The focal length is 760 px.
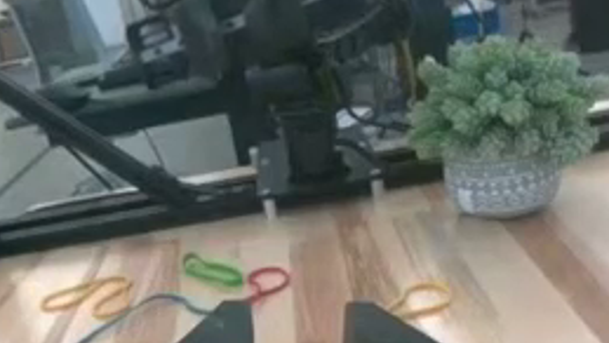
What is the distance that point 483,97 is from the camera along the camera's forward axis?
607mm

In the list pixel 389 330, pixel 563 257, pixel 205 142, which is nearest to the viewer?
pixel 389 330

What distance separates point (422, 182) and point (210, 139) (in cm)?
55.9

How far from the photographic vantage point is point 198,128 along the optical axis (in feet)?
4.13

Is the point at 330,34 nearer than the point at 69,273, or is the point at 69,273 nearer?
the point at 330,34

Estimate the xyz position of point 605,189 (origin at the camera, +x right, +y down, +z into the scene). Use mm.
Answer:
(254, 16, 679)

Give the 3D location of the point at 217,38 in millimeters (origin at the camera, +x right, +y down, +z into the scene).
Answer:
(-65, -98, 567)

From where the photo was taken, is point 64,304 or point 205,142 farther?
point 205,142

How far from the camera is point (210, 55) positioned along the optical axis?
574 mm

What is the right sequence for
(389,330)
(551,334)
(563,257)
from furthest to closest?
(563,257), (551,334), (389,330)

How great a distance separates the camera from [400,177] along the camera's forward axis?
30.40 inches

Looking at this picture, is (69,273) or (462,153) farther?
(69,273)

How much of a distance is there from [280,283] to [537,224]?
210mm

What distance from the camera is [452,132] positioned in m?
0.62

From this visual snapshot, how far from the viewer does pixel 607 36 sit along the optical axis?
438.0 cm

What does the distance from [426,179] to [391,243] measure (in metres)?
0.15

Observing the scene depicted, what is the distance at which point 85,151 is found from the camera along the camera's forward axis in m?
0.77

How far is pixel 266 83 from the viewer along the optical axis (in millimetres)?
741

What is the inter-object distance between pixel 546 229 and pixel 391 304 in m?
0.16

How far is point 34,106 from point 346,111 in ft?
1.07

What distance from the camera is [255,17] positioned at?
22.28 inches

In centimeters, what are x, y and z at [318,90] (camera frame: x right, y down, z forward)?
(1.2, -7.7, 74.0)

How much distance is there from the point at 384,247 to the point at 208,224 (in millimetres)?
201
